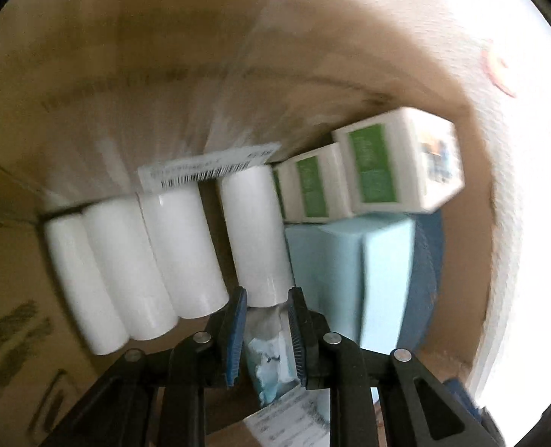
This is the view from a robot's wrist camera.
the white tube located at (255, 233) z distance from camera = 17cm
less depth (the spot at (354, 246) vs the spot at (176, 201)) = the spot at (354, 246)
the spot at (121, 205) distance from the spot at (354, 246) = 15cm
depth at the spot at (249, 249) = 17cm
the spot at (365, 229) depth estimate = 11cm
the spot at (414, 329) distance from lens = 16cm
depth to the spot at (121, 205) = 13cm
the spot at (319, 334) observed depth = 9cm
